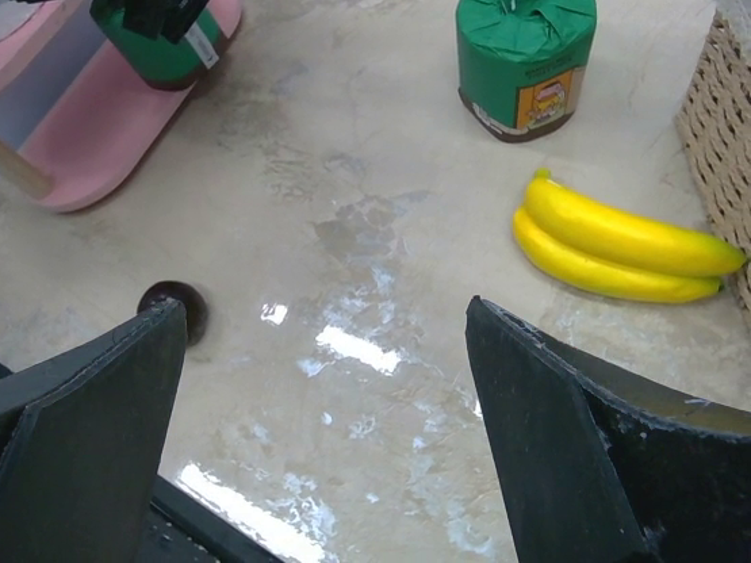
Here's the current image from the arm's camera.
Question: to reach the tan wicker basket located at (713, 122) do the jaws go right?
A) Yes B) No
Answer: A)

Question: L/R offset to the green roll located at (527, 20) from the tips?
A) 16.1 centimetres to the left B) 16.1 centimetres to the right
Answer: B)

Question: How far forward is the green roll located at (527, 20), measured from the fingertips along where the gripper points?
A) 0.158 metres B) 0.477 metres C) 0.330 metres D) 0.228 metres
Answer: C)

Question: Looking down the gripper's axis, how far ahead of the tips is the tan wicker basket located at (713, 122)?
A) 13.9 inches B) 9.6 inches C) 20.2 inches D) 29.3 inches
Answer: B)

